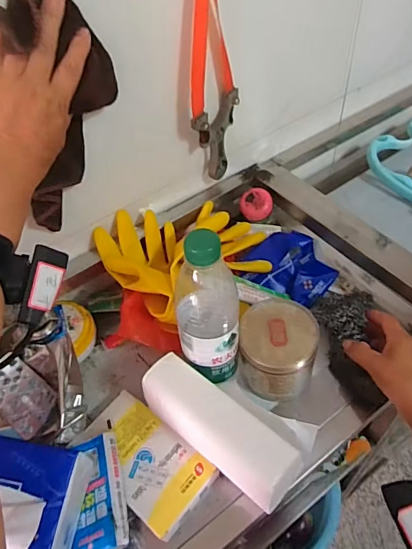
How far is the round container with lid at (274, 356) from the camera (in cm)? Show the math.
Edge pixels: (279, 298), (279, 402)
Actual size ≈ 11.9 cm
Size in the image = 402 − 298 = 104 px
Focal length ≈ 420 px
Depth = focal length × actual size / size in the image = 420 × 11.9 / 104 = 48.1 cm
